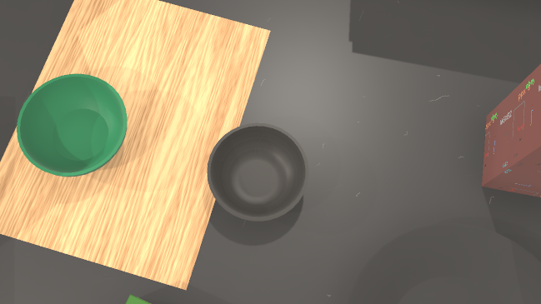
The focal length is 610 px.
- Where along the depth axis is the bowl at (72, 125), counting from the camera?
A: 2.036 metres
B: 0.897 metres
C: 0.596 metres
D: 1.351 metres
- C
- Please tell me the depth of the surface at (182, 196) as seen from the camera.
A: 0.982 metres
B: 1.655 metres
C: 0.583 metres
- C
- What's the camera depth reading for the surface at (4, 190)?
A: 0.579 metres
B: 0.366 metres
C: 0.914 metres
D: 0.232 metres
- A
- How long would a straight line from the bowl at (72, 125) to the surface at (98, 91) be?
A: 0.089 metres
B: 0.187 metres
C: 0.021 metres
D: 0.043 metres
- D
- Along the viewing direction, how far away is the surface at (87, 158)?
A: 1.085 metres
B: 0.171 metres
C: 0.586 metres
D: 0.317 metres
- C
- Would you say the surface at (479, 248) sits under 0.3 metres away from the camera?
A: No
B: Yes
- A
